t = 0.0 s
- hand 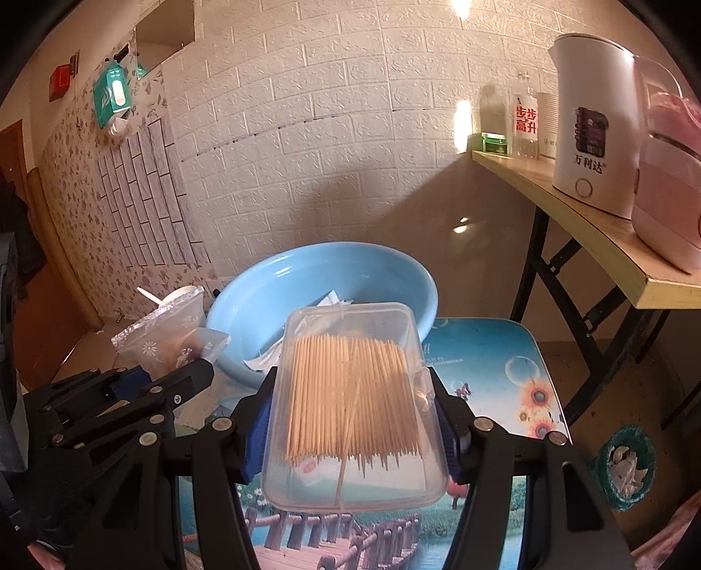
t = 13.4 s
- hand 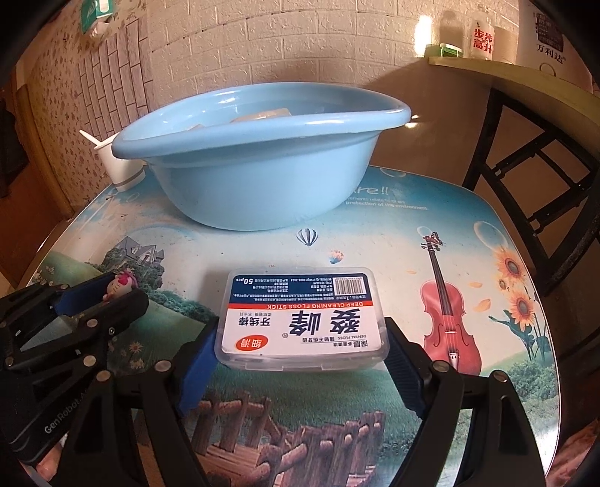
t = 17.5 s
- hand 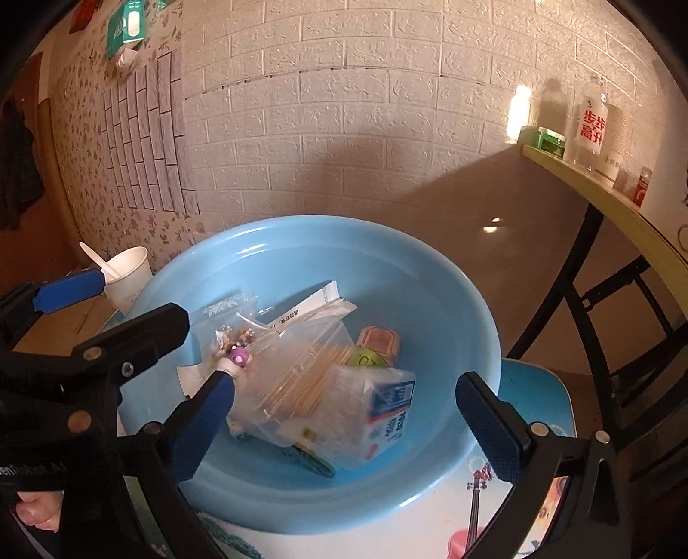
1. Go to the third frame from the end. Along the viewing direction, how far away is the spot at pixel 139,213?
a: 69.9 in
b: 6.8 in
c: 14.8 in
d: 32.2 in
d
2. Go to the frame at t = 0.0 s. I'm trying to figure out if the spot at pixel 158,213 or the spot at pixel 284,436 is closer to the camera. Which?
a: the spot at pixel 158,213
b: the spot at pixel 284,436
b
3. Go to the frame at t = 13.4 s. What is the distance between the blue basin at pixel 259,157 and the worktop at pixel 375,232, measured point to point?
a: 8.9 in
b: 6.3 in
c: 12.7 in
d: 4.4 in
d
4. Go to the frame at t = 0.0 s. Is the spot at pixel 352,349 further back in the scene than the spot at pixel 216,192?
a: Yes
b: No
b
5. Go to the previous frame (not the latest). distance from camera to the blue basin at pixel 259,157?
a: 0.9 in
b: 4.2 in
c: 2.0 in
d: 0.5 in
b
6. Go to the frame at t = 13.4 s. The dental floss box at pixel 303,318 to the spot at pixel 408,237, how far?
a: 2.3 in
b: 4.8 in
b
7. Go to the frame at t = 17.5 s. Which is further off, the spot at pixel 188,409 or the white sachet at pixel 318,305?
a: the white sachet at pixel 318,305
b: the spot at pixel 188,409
a
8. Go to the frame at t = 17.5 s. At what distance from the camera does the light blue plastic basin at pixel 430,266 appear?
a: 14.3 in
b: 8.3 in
b
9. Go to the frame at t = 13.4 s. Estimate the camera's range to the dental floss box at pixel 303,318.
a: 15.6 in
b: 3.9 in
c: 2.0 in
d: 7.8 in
b
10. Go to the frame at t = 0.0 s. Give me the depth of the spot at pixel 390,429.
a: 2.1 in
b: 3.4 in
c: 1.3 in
b
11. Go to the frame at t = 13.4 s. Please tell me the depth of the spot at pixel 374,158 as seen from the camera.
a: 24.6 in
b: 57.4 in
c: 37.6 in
a
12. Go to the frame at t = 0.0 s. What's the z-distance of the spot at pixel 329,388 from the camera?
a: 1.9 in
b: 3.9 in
b
